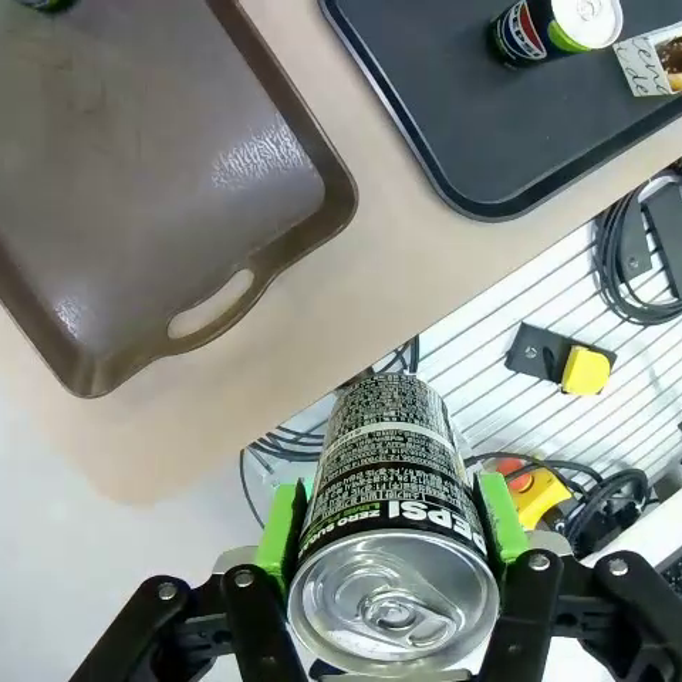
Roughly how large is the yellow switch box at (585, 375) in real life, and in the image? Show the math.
Physical span ≈ 6.0 cm
Edges: (579, 395), (594, 350)
Span in pixels = √((594 − 579)² + (395 − 350)²) = 47 px
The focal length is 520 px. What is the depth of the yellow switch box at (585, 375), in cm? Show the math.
Distance from the camera = focal length × physical span / span in pixels = 520 × 6.0 / 47 = 66.4 cm
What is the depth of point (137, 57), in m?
0.310
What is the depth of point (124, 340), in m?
0.390
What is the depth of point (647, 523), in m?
0.739
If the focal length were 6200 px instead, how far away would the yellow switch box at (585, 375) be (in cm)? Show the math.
Distance from the camera = focal length × physical span / span in pixels = 6200 × 6.0 / 47 = 791.5 cm
